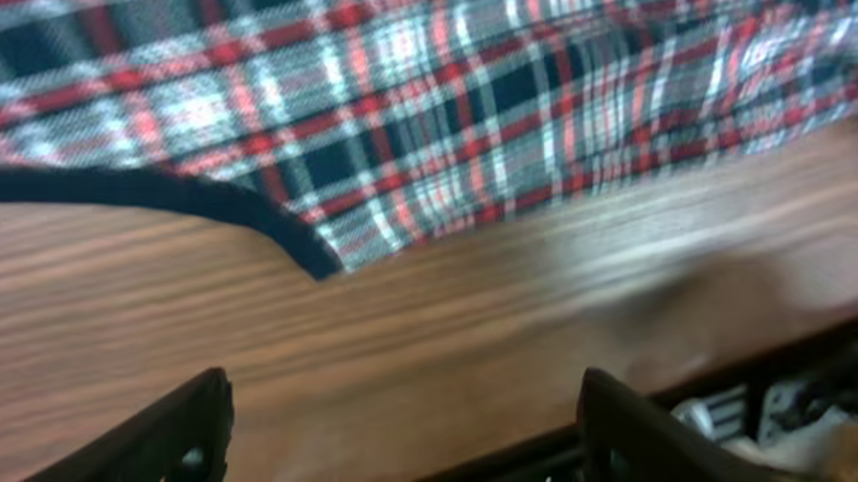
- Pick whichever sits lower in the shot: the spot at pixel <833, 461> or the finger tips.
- the spot at pixel <833, 461>
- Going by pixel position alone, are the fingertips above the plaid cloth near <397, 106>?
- no
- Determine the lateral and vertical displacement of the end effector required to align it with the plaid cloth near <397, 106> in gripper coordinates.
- left: 0.004 metres / up: 0.032 metres
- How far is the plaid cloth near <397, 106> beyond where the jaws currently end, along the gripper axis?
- 0.130 metres
